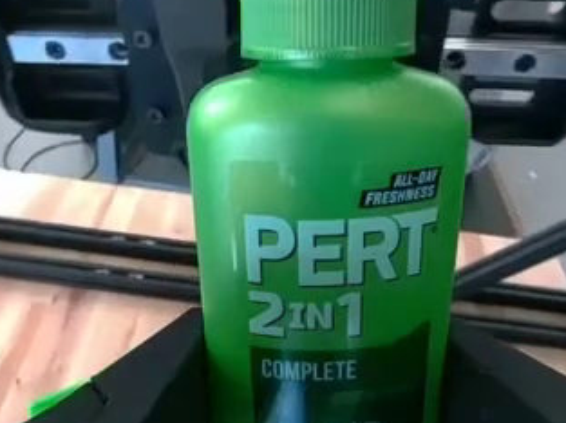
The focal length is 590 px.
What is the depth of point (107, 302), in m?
0.60
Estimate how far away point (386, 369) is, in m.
0.08
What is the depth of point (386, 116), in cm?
6.9
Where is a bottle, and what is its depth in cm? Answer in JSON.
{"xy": [328, 132], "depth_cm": 6.8}
